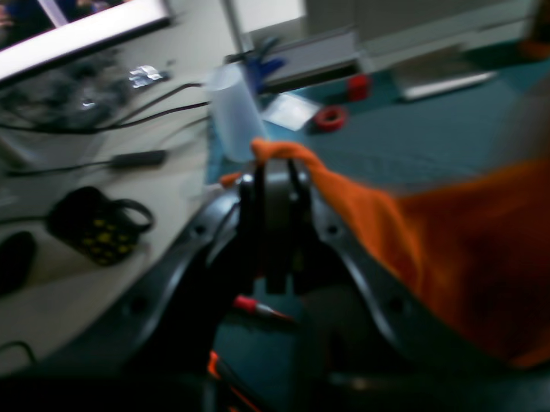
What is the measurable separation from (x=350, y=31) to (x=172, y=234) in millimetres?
486

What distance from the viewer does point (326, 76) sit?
59.8 cm

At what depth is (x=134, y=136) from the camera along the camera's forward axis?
2.111ft

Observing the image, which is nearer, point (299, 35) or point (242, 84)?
point (242, 84)

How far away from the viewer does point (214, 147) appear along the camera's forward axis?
1.839 ft

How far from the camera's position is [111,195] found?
0.55 metres

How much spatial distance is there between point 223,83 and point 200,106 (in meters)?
0.23

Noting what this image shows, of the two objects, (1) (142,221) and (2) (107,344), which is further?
(1) (142,221)

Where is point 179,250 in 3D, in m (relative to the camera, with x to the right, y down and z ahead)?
(-0.024, 0.011, 0.078)

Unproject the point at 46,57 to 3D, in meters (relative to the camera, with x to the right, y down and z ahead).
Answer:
(-0.338, -0.220, 0.456)

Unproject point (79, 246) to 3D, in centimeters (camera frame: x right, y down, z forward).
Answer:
(-25.8, 5.3, 40.7)

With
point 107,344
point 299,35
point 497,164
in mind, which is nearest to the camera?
point 107,344

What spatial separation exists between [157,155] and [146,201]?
0.328 ft

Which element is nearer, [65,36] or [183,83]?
[65,36]

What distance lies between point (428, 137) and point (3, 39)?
62.3 cm

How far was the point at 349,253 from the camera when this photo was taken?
0.251 feet

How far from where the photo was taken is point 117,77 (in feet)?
2.45

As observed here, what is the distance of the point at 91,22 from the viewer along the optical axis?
0.44 meters

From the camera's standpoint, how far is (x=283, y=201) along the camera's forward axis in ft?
0.32

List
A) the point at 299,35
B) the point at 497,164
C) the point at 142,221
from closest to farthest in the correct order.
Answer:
the point at 497,164, the point at 142,221, the point at 299,35

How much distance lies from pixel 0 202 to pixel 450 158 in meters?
0.82

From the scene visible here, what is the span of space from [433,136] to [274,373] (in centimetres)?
38.6

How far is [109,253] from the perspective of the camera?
1.416 ft
